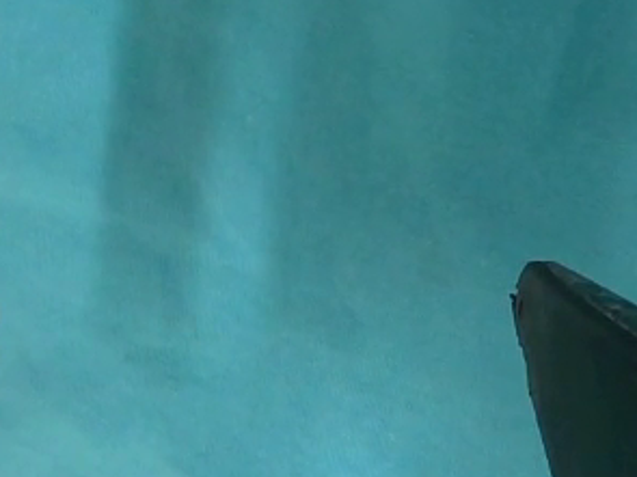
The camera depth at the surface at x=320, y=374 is 199 millimeters.
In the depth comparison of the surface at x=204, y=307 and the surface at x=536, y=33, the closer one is the surface at x=536, y=33.
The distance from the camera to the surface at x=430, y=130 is 178 millimeters.
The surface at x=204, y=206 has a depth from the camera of 195 millimeters.
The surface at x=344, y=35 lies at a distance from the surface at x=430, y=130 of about 24 millimeters.
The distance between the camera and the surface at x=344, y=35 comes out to 177 millimeters.
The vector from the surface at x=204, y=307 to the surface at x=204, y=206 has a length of 23 millimeters.
